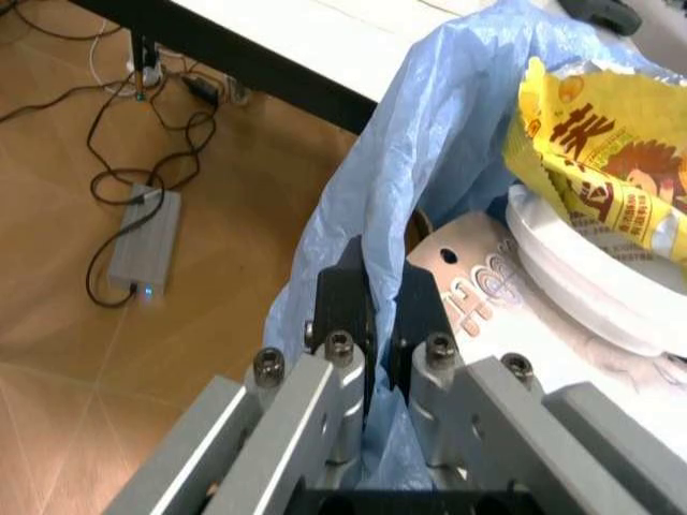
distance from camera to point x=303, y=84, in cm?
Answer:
around 30.6 centimetres
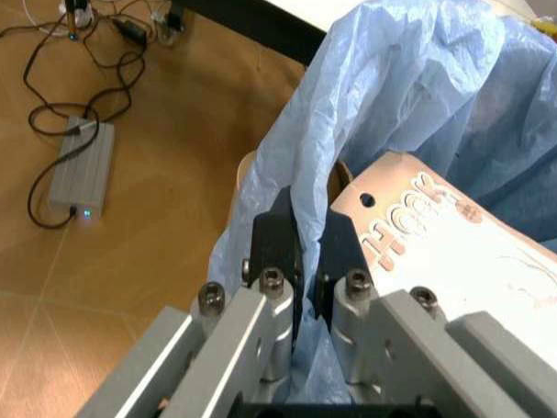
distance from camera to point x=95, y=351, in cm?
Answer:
around 75.1 centimetres
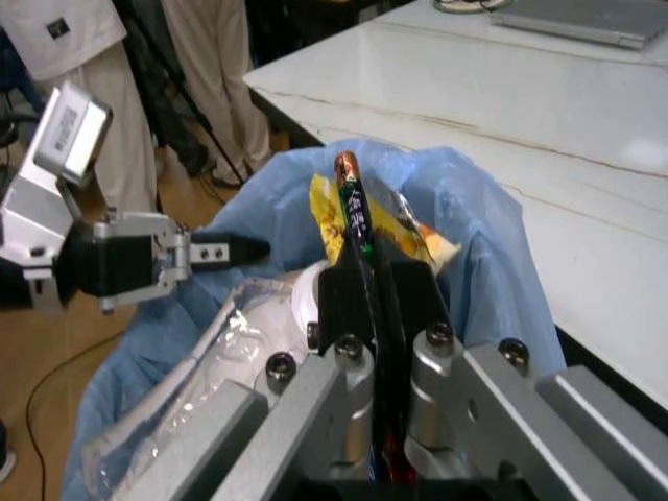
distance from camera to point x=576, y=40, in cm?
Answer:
around 65.9 centimetres
